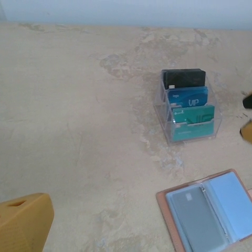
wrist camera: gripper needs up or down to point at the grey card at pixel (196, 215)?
down

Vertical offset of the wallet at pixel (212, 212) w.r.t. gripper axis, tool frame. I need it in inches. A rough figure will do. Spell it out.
seven inches down

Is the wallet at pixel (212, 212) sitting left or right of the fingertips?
right

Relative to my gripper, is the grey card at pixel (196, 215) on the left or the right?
right

